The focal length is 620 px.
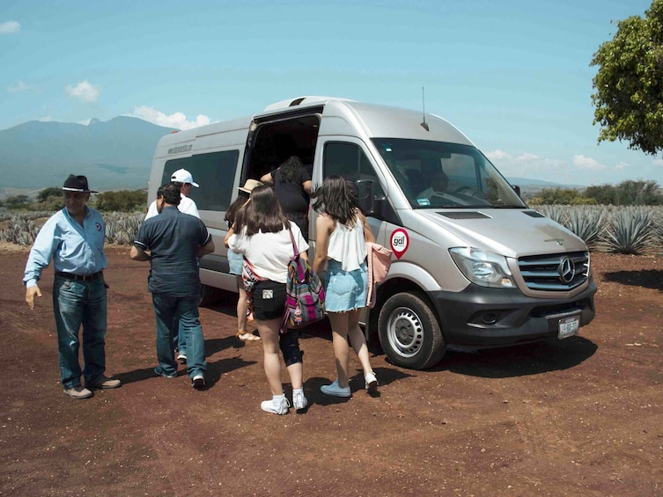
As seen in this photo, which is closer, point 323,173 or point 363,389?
point 363,389

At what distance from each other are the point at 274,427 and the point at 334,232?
157 centimetres

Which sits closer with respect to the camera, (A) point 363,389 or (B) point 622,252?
(A) point 363,389

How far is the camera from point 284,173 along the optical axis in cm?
701

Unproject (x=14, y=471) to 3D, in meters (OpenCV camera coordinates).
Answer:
(-2.04, 1.44, 4.02)

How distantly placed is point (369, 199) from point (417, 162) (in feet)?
2.75

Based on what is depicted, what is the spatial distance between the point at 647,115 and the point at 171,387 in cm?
791

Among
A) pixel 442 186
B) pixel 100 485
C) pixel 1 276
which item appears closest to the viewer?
pixel 100 485

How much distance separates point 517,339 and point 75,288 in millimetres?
3820

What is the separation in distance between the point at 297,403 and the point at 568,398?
7.48ft

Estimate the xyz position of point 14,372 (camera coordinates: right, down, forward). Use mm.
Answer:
(-3103, 1216, 6101)

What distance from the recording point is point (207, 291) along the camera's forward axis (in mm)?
9432

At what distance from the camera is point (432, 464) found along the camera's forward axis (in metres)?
3.93

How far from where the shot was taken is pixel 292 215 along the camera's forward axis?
6.90m

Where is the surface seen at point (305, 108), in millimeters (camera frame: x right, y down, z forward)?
(-302, -1658, 7319)

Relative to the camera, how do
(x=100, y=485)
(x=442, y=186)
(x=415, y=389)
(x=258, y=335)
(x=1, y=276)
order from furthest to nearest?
(x=1, y=276) > (x=258, y=335) > (x=442, y=186) > (x=415, y=389) > (x=100, y=485)

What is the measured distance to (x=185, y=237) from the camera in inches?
213

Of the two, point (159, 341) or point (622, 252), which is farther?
point (622, 252)

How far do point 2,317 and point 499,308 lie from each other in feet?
22.6

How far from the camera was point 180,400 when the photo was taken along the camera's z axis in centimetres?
525

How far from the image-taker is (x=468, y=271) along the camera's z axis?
5394 millimetres

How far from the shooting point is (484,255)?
538cm

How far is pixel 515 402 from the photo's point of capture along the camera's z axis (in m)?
5.05
